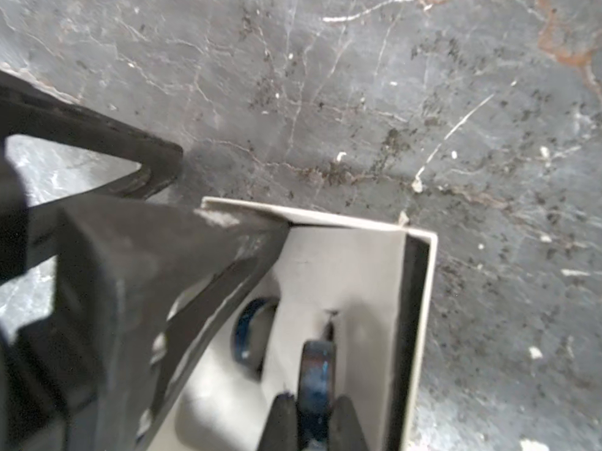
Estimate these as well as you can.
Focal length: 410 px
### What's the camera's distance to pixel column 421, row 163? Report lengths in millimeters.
136 millimeters

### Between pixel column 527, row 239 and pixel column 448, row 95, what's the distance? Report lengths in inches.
2 inches

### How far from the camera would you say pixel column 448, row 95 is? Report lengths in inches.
5 inches

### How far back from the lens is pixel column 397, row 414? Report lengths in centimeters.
12 centimeters

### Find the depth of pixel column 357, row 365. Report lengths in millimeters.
120 millimeters

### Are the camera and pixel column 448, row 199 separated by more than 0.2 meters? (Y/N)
N

